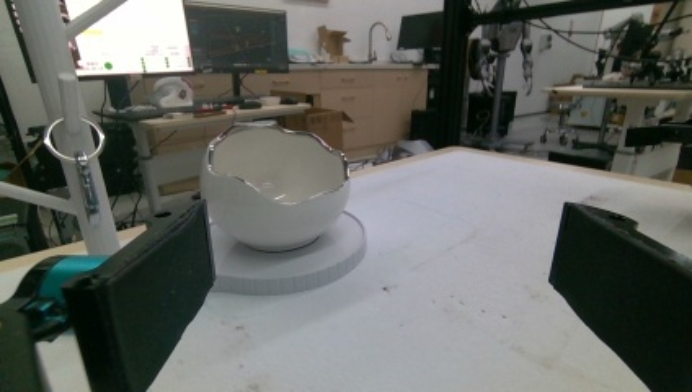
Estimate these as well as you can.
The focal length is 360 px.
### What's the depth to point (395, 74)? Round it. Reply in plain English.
The depth is 3.4 m.

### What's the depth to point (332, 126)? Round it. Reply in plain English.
The depth is 2.2 m.

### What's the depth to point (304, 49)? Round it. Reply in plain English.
The depth is 3.2 m.

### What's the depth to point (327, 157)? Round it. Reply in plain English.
The depth is 0.4 m.

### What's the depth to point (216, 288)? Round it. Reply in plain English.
The depth is 0.3 m.

